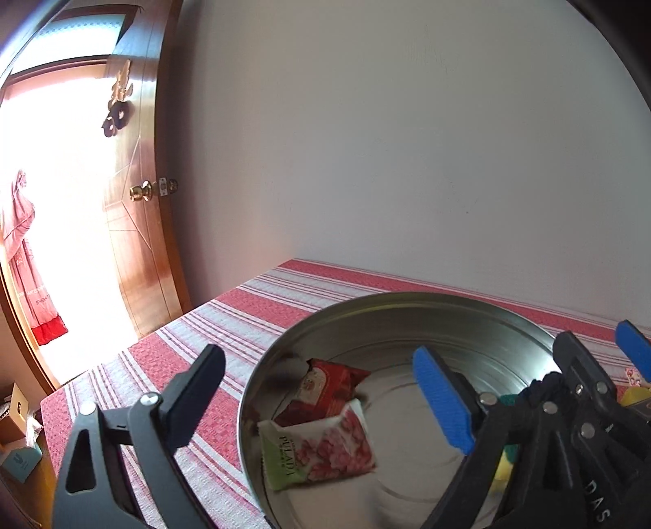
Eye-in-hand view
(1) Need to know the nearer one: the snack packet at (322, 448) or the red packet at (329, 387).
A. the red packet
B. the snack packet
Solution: B
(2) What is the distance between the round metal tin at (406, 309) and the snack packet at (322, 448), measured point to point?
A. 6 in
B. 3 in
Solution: A
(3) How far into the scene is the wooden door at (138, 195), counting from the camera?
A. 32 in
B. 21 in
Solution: B
